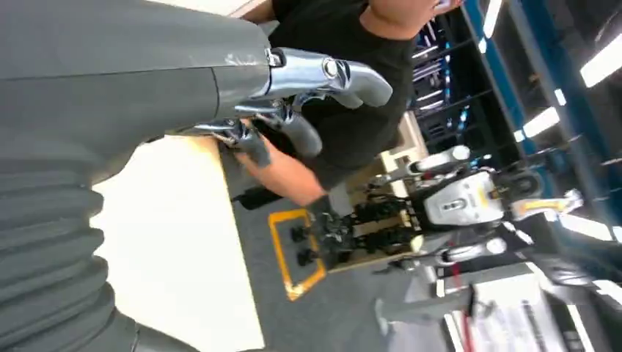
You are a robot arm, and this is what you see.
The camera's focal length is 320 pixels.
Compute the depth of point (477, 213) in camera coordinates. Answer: 1.56 m
